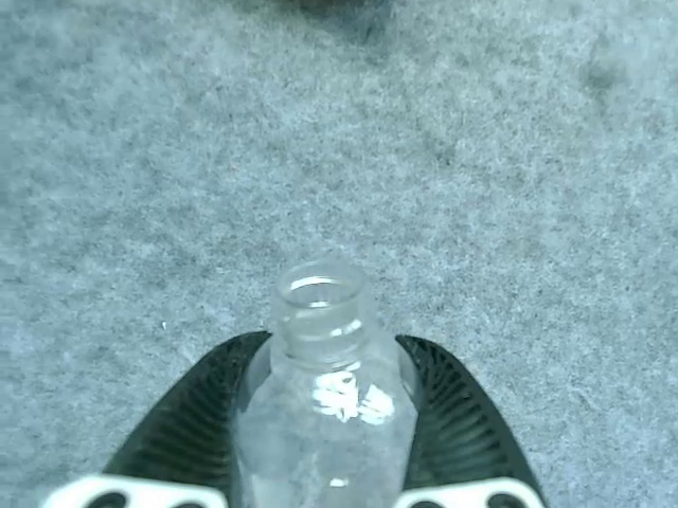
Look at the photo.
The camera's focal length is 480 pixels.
The camera sees the point at (507, 415) at a depth of 18.7cm.
Looking through the camera, the point at (154, 384) is about 16.5cm away.
Relative to the camera, the point at (74, 170) sits at a depth of 15.3cm.
The point at (30, 200) has a depth from the camera of 15.2cm.
The actual distance between the point at (235, 289) and the point at (154, 384) is close to 4.3cm.
The depth of the point at (511, 381) is 18.6cm.
